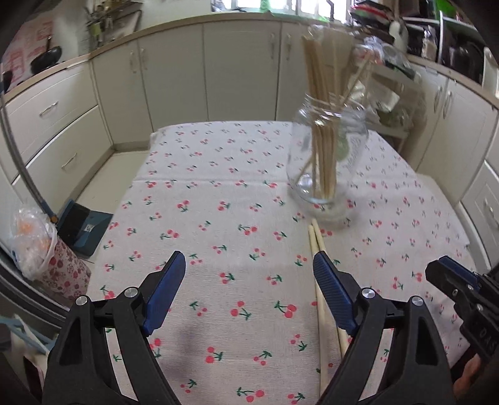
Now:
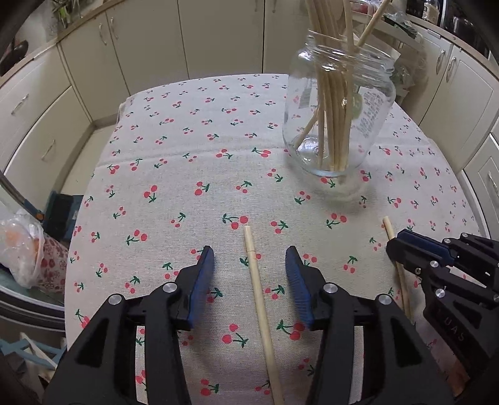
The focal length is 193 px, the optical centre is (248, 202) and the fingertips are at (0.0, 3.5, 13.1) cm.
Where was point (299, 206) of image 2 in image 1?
[295, 223]
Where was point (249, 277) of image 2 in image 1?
[255, 267]
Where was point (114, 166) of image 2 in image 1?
[152, 182]
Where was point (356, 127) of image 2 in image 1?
[345, 166]
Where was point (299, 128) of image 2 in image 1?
[300, 167]
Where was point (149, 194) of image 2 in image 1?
[182, 206]
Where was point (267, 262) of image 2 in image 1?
[269, 258]
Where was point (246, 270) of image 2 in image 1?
[253, 263]
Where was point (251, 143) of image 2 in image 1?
[263, 177]
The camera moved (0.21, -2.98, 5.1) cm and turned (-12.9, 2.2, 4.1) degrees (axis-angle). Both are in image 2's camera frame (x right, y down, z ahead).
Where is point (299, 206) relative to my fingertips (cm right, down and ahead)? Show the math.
In image 1: (295, 223)
Lens distortion: small
With the camera's turn undone = (295, 223) rotated by (12.9, -2.2, -4.1) degrees = (287, 176)
Disparity in y = 176 - 206 = -30 px
Pixels from centre = 176 - 202 = -26 px
Depth = (focal length · move down - pixels from centre · move ahead) / disparity = (193 · (-2.98) - (-26) · 5.1) / (-30) = (-575.14 - (-132.6)) / (-30) = -442.54 / (-30) = 14.8 cm
Right of the camera = (x - centre x) · depth / focal length = (299 - 248) · 14.8 / 193 = 3.9 cm
Down from the camera = (y - centre y) · depth / focal length = (206 - 202) · 14.8 / 193 = 0.3 cm
Offset = (right, down, depth) - fingertips = (3.9, 0.3, 14.8) - (0.0, 3.5, 13.1) = (3.9, -3.2, 1.7) cm
Is that point where the fingertips would close? no
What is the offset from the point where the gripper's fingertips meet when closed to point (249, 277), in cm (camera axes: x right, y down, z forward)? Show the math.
In image 1: (255, 267)
Lens distortion: small
With the camera's turn undone = (255, 267) rotated by (12.9, -2.2, -4.1) degrees = (250, 221)
Disparity in y = 221 - 277 = -56 px
Pixels from centre = 221 - 202 = 19 px
Depth = (focal length · move down - pixels from centre · move ahead) / disparity = (193 · (-2.98) - 19 · 5.1) / (-56) = (-575.14 - 96.9) / (-56) = -672.04 / (-56) = 12.0 cm
Right of the camera ≈ 0.1 cm
Down from the camera ≈ 4.9 cm
Offset = (right, down, depth) - fingertips = (0.1, 4.9, 12.0) - (0.0, 3.5, 13.1) = (0.1, 1.4, -1.1) cm
Is that point where the fingertips would close? maybe
